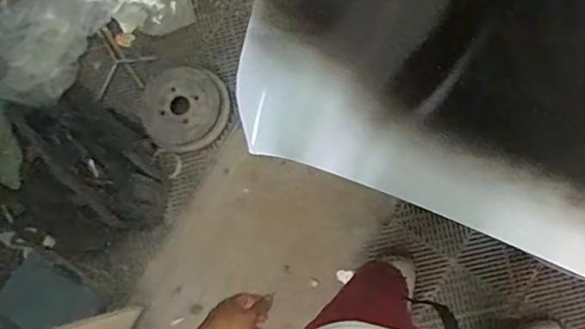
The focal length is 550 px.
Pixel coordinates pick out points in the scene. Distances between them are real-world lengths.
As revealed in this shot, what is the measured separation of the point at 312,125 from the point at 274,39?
4.99 inches

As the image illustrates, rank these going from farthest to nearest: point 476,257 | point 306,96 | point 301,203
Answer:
point 301,203 → point 476,257 → point 306,96

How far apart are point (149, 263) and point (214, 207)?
0.731 feet

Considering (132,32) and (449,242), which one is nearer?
(449,242)

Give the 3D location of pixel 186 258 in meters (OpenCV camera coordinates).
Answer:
(-0.271, 0.251, 1.609)

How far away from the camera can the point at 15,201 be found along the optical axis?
5.296 feet

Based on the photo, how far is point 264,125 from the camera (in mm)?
755

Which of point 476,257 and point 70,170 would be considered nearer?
point 476,257

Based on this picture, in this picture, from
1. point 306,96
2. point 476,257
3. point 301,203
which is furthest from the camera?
point 301,203

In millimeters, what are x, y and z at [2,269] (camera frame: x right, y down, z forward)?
(-708, 256, 1593)

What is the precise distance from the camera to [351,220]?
150.8cm

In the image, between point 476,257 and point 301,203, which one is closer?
point 476,257

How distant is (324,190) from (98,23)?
2.588 ft

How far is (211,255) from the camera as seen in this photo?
5.256 ft

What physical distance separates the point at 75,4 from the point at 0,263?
70.6cm

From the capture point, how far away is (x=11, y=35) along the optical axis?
1.59m

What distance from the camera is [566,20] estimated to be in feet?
1.79

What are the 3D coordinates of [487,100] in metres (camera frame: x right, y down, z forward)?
(0.233, -0.076, 0.618)

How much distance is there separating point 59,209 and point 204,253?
1.273 ft

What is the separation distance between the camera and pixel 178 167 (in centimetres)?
159.9

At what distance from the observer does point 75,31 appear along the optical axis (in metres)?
1.64

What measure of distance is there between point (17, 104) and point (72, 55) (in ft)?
0.61

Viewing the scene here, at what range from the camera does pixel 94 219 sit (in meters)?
1.61
